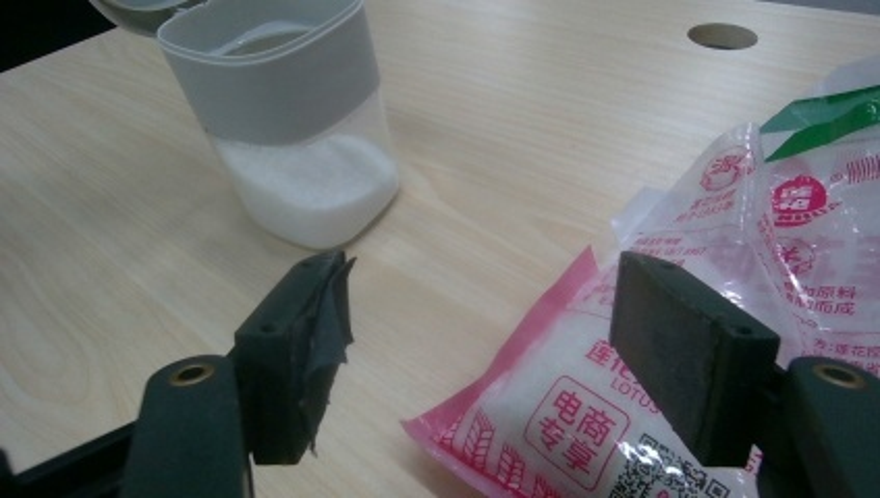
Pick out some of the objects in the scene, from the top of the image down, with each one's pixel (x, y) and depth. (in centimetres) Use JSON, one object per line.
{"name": "clear gray plastic container", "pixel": [285, 92], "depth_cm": 16.7}
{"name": "pink plastic food bag", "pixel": [781, 218], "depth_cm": 16.4}

